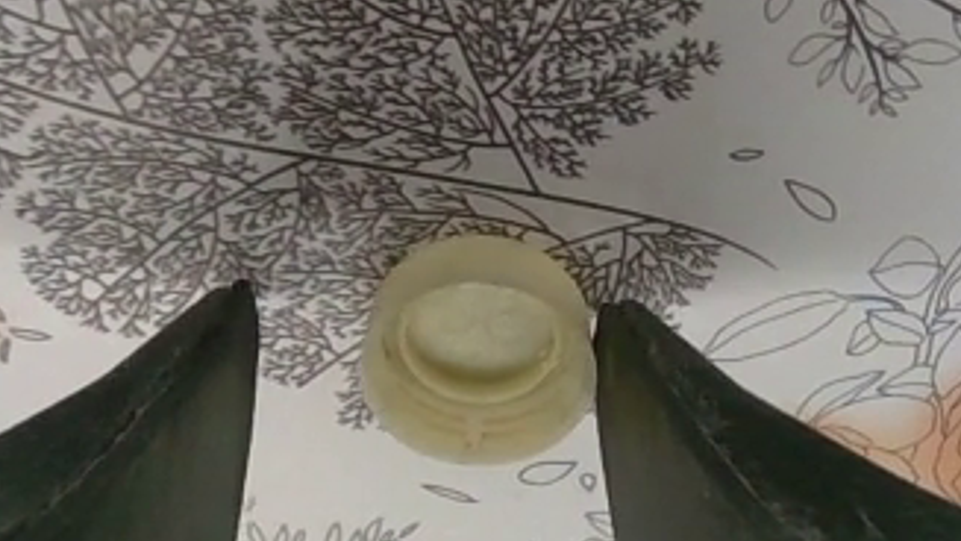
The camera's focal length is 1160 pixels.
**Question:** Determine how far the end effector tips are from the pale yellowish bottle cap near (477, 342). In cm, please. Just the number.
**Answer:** 0.8

